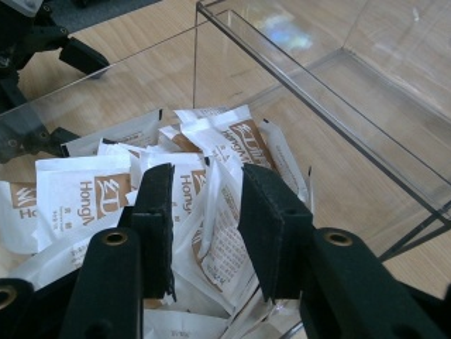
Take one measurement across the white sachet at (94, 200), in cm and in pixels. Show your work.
Actual size ≈ 4.4 cm
Edge pixels: (38, 204), (125, 199)
Size in pixels = sqrt((125 - 38)^2 + (204 - 199)^2) = 87 px
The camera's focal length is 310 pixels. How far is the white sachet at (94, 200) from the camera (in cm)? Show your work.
Distance from the camera = focal length * actual size / size in pixels = 310 * 4.4 / 87 = 15.7 cm
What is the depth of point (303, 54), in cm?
29.8
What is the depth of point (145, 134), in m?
0.207
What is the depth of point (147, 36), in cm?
33.3
